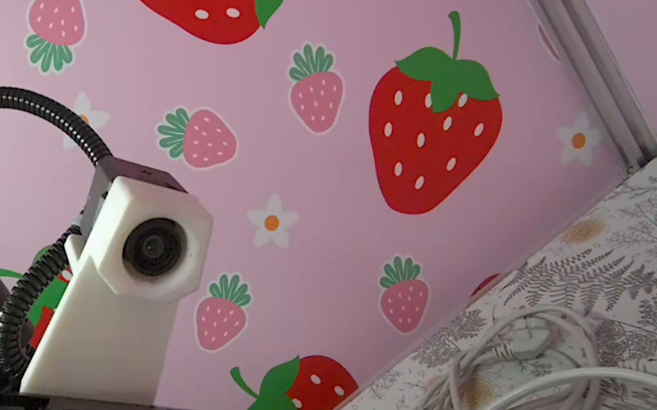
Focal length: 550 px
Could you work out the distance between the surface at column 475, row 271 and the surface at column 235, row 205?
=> about 32.7 cm
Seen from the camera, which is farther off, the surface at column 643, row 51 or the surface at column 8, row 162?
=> the surface at column 643, row 51
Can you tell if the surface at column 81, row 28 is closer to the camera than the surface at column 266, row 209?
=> yes
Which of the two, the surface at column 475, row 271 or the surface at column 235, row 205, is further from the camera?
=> the surface at column 475, row 271
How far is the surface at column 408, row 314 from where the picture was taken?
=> about 77.5 cm
